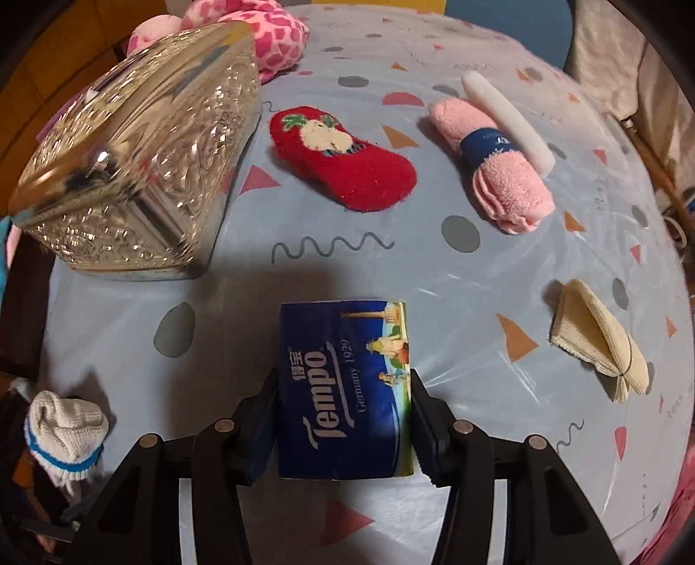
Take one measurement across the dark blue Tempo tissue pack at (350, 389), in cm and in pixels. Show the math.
Physical size ≈ 5.0 cm
Edge pixels: (278, 392), (409, 388)
Apparent size = √((409 - 278)² + (392 - 388)²) = 131 px
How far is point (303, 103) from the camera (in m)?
0.189
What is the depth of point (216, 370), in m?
0.119
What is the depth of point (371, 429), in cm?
8.9
